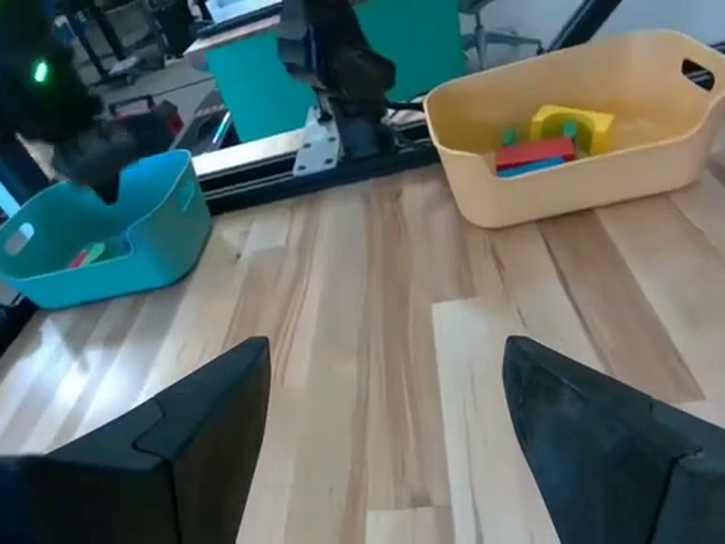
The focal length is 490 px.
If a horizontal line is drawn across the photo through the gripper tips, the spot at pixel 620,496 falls below it.
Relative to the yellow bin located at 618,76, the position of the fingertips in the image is lower.
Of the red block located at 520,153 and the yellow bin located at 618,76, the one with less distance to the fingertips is the red block.
